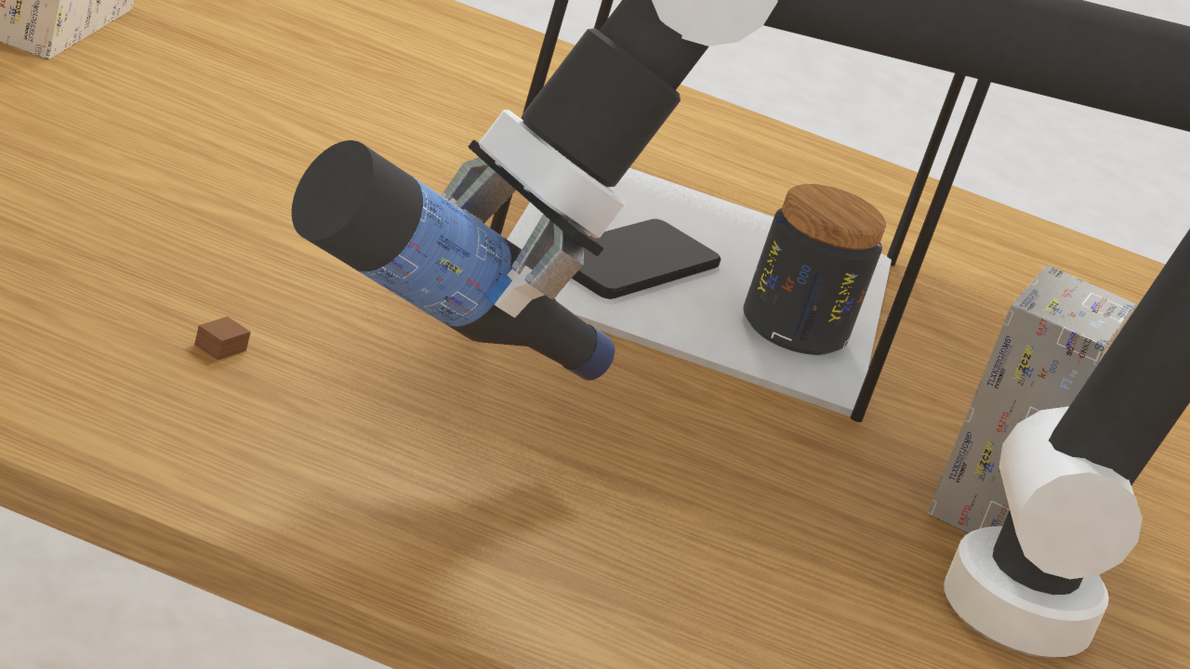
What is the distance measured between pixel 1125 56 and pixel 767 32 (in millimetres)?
3227

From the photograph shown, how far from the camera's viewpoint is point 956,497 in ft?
4.99

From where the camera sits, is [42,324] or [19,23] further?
[19,23]

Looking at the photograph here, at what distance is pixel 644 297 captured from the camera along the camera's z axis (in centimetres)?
168.6

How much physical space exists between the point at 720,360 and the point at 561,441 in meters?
0.19

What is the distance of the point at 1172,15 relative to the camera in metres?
5.39

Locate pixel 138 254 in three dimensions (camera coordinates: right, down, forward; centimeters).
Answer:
(-29.7, -5.2, 154.6)

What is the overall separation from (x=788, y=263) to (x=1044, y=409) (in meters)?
0.24

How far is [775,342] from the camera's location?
1.67m

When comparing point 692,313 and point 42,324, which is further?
point 692,313

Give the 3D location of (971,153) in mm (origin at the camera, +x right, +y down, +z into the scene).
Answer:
(666, -320, 4210)

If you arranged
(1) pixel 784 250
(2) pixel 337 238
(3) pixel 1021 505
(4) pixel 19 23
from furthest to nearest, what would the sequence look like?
(4) pixel 19 23 → (1) pixel 784 250 → (3) pixel 1021 505 → (2) pixel 337 238

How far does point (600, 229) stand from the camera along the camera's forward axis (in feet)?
4.37

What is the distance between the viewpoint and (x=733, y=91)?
13.629 feet

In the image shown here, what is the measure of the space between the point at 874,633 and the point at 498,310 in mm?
291

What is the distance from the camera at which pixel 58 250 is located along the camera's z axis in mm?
1521

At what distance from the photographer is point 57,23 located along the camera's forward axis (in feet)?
5.79

